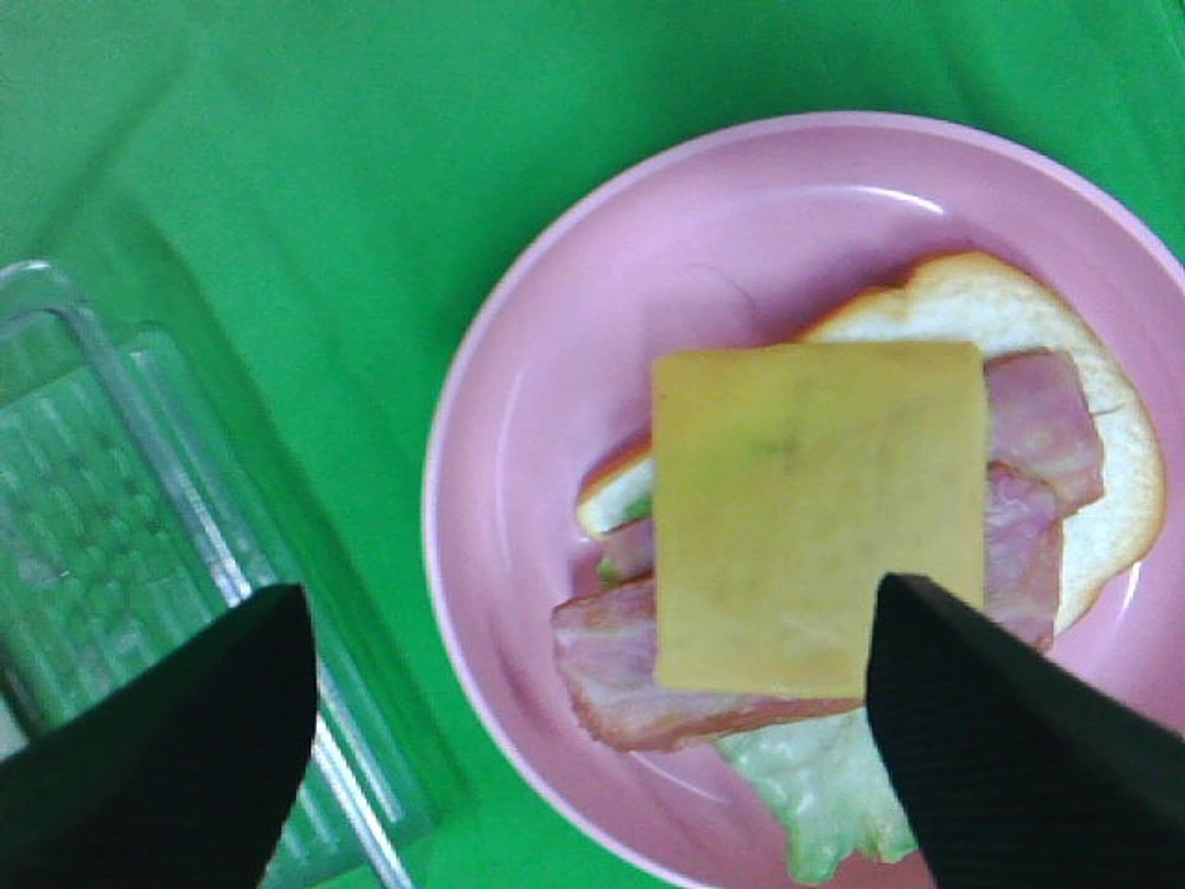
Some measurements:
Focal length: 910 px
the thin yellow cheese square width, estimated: 78mm
